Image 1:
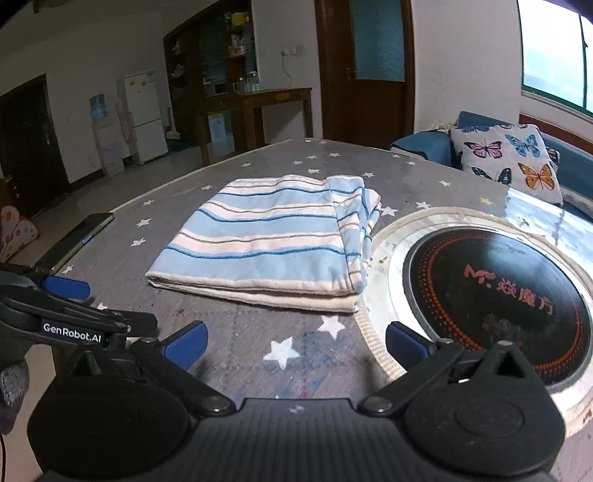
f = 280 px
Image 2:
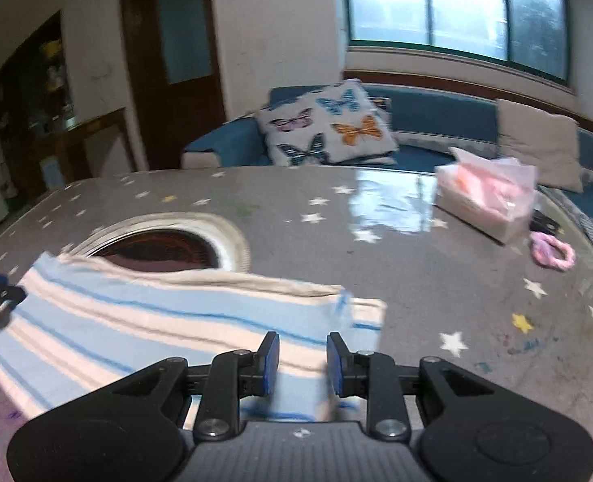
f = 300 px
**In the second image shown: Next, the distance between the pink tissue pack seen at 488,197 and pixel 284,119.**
Approximately 1302 millimetres.

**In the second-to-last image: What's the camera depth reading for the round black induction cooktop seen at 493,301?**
I'd say 199 millimetres.

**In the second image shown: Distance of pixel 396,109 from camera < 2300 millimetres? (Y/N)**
Y

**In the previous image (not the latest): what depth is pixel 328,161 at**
It's roughly 535 millimetres from the lens.

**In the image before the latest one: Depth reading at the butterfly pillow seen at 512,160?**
1020 millimetres or so.

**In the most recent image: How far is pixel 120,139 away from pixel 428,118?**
roughly 2382 millimetres

